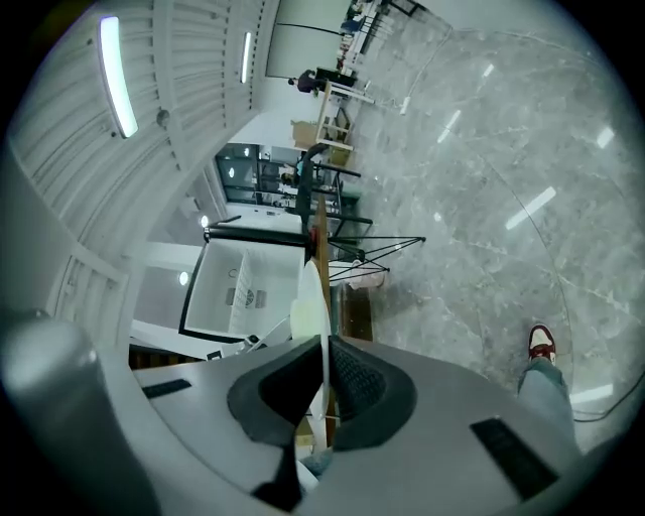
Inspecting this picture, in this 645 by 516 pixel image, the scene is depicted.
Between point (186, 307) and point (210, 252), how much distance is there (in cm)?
30.3

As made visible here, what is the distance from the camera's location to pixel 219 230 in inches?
27.49

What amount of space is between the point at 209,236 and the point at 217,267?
6.97 inches

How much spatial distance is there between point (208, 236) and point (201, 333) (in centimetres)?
48.7

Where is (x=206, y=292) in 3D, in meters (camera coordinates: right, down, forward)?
(-0.597, 0.163, 0.647)

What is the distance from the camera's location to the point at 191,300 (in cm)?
54.9

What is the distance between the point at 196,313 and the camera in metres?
0.558

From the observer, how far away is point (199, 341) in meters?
0.488

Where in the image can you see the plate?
(320, 302)

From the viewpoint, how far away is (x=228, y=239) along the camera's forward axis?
730 millimetres

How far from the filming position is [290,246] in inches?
31.52

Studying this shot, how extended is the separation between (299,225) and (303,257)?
0.607 ft

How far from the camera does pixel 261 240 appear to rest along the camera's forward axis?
2.508ft

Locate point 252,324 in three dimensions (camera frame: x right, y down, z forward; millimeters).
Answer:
(-382, 339, 732)

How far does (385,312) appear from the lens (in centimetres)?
163.7

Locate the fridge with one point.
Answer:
[247,287]
